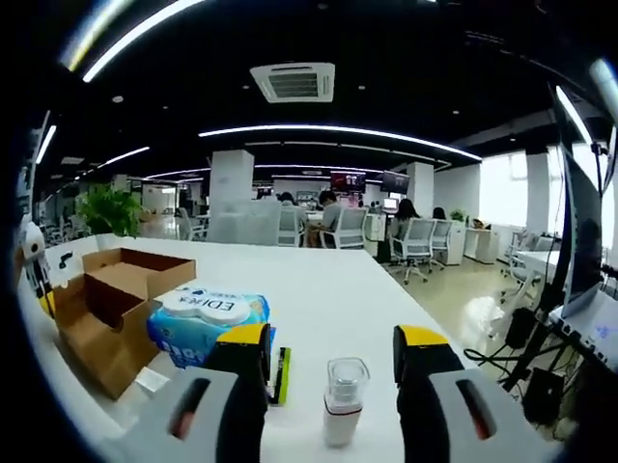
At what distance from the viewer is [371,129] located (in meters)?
3.631

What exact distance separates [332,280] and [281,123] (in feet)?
12.280

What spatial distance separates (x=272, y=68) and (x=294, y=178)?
325.0 centimetres

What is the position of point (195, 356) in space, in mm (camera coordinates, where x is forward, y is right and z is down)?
(156, -140, 130)

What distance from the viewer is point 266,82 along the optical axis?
1893 millimetres

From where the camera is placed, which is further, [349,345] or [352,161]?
[352,161]

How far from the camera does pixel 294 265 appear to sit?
75.3cm

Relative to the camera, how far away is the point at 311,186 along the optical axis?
4.904 m

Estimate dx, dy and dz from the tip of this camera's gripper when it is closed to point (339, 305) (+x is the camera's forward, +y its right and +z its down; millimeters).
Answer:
(333, 21, 110)

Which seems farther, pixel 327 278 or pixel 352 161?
pixel 352 161

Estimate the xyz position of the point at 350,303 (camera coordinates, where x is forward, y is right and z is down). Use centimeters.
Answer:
(47.1, 5.8, 16.5)

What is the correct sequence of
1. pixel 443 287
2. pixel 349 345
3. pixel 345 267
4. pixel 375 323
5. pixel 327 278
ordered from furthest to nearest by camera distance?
pixel 443 287
pixel 345 267
pixel 327 278
pixel 375 323
pixel 349 345

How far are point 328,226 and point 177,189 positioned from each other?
14.619ft

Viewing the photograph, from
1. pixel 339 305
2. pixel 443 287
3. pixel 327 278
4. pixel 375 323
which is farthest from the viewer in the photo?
pixel 443 287

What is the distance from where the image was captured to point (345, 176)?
3397 millimetres

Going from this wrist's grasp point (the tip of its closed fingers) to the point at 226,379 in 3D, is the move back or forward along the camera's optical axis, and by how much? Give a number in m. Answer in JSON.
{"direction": "back", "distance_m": 0.077}

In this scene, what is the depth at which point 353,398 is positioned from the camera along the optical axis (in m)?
0.111

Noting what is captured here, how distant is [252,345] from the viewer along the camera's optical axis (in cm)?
7.7

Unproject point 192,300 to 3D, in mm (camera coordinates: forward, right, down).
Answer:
(188, -153, 75)

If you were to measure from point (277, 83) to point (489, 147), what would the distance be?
15.126 feet

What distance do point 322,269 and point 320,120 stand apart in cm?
356.9

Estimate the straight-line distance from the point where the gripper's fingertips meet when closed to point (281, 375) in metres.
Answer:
0.183

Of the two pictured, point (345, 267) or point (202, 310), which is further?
point (345, 267)

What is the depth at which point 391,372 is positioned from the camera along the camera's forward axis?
23.9cm

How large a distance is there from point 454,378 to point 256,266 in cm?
72.2

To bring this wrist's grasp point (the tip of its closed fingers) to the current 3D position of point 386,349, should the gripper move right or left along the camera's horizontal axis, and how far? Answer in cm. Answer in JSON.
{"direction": "right", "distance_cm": 9.2}

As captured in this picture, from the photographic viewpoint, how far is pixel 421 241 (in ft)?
8.598
